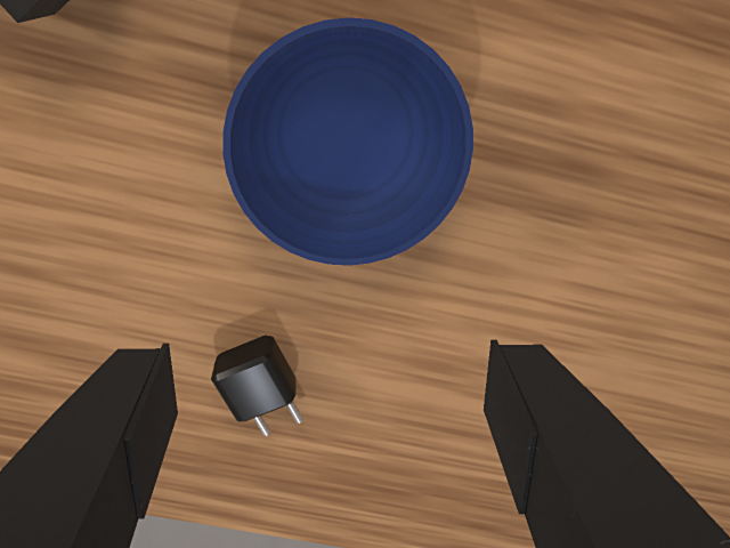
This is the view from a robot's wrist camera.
Does the bowl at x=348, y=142 lie closer than 43 centimetres to the tips of the claw? yes
If the end effector should aim straight at the plug, what in-plane move is needed? No need to be exact. Write numbers in words. four centimetres left / thirteen centimetres down
gripper to the spot at x=367, y=445: go left or go right? right
vertical offset, wrist-cam image, gripper line to the spot at x=367, y=445
No need to be exact. Write numbers in words. nineteen centimetres down
